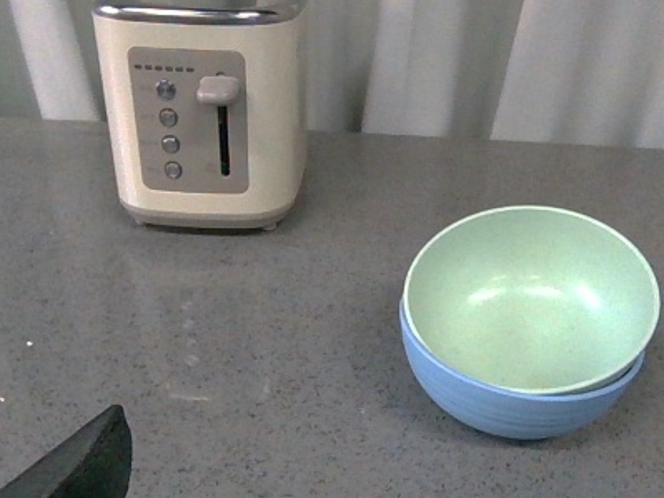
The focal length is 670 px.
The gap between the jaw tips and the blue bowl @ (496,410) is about ten inches.
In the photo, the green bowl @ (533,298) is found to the right of the gripper.
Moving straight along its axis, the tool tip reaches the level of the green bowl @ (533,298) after eleven inches.
